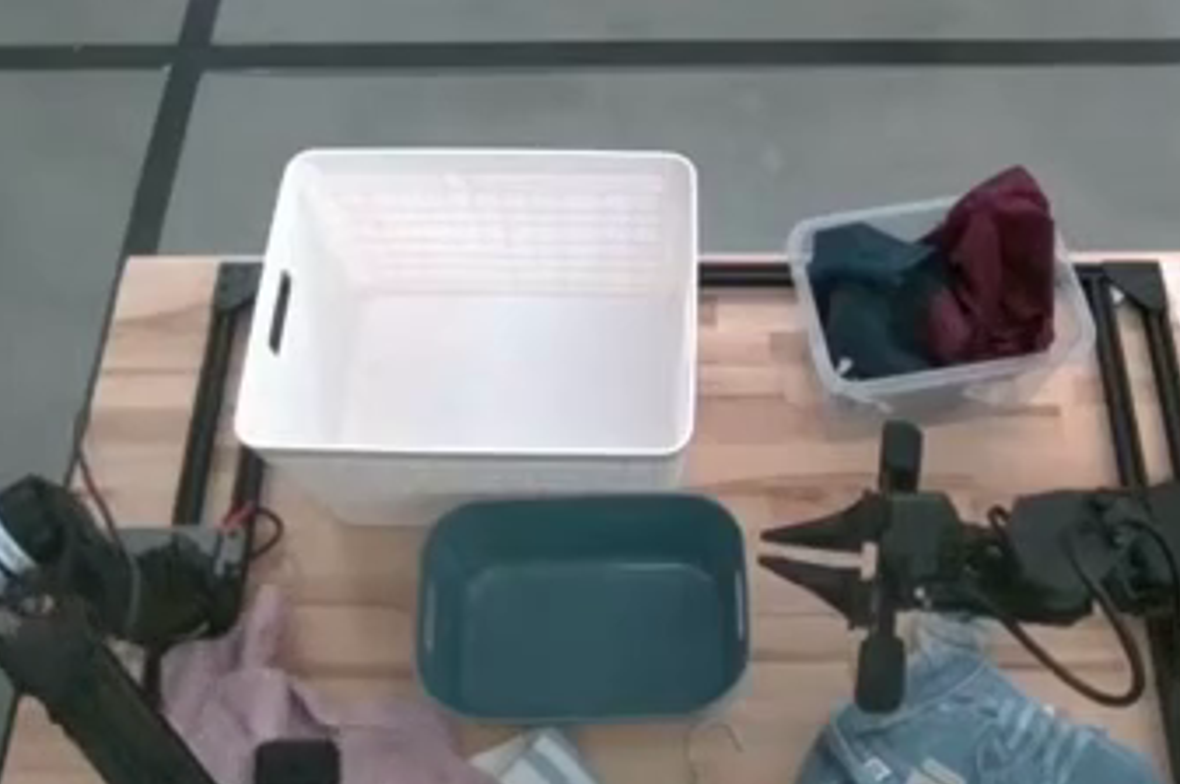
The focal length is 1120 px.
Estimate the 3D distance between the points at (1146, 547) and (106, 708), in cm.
63.4
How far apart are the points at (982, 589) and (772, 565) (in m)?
0.14
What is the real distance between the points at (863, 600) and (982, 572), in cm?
7.7
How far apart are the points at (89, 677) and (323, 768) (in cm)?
26.0
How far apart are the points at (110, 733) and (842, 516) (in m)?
0.47
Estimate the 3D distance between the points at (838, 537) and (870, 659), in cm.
9.5
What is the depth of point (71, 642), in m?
0.63
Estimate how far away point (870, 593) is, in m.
0.73
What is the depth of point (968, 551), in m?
0.72
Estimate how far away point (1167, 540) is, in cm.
70.2
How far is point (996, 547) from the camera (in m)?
0.72
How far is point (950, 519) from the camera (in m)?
0.69
